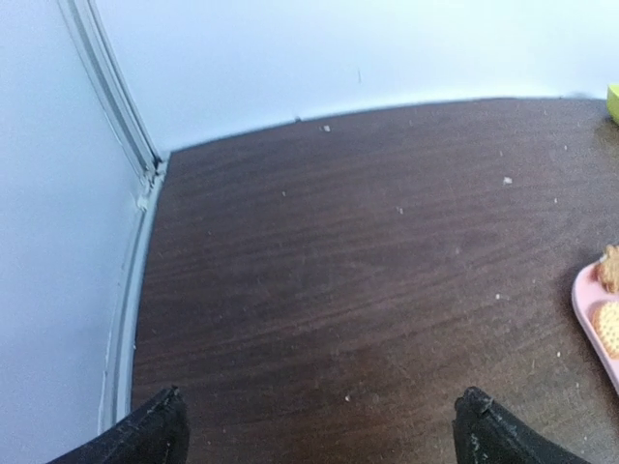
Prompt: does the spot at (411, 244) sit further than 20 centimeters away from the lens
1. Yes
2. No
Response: 1

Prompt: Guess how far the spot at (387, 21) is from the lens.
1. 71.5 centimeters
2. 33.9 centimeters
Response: 2

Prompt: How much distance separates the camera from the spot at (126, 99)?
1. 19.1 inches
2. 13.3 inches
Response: 2

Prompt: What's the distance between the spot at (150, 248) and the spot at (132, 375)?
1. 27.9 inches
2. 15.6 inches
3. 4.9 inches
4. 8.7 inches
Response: 3

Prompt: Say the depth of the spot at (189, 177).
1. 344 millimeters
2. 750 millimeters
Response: 1

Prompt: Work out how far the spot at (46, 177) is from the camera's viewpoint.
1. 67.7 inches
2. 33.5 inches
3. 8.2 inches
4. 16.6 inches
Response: 3

